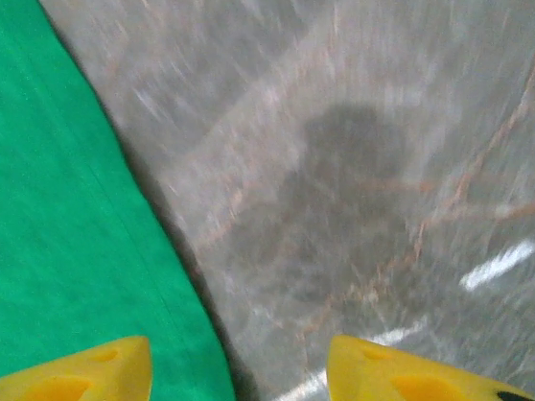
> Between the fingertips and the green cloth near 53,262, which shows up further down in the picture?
In the picture, the fingertips appear further down.
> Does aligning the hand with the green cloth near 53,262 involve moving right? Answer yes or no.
No
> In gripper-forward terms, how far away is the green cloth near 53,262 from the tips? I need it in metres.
Around 0.059 m forward.
